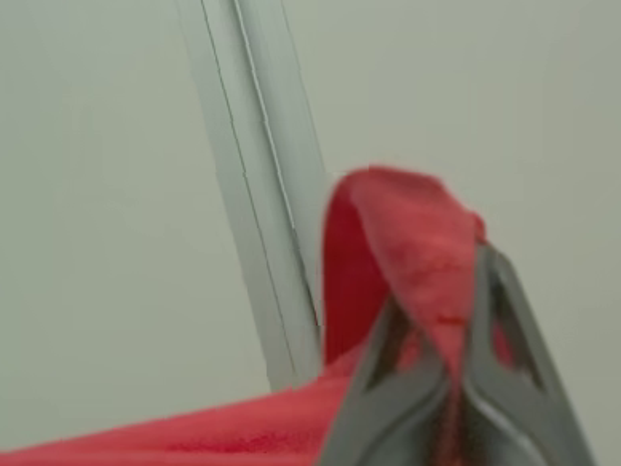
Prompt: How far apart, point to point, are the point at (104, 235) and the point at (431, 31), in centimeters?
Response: My estimate is 28.4 cm.

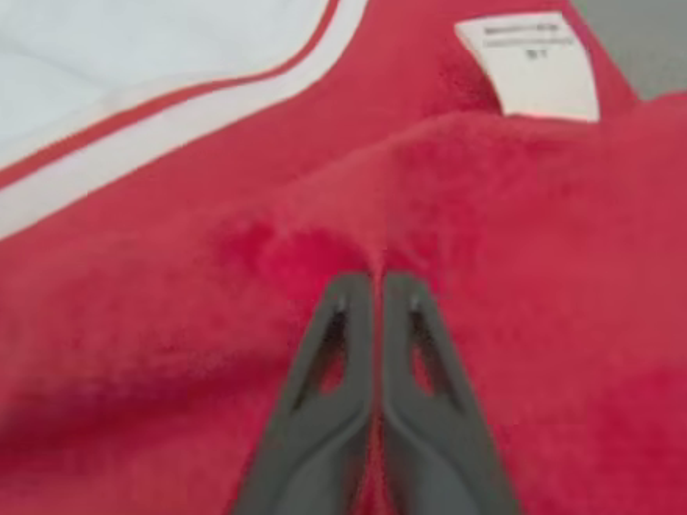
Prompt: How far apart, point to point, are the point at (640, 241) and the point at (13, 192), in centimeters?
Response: My estimate is 12.8 cm.

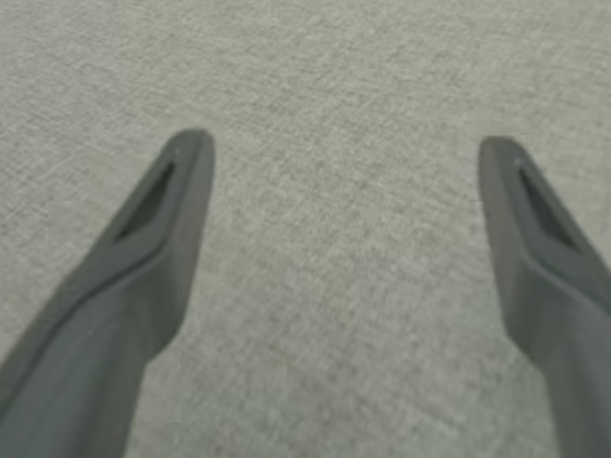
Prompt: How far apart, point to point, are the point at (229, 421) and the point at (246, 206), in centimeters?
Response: My estimate is 4.9 cm.

